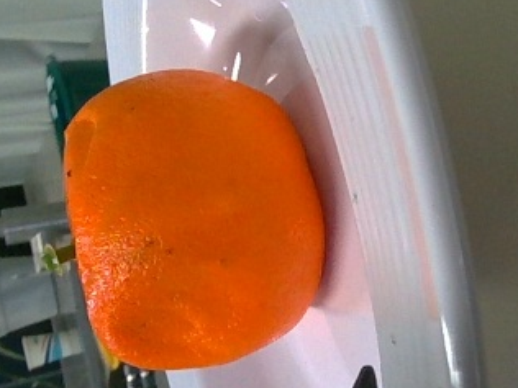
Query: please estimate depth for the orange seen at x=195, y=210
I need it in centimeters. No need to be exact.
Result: Around 13 cm
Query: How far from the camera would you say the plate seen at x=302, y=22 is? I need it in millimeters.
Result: Around 79 mm
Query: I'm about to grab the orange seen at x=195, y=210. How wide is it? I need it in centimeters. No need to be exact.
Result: Around 5 cm
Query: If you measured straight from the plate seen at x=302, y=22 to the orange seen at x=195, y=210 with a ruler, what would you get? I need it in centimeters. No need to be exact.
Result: Around 6 cm
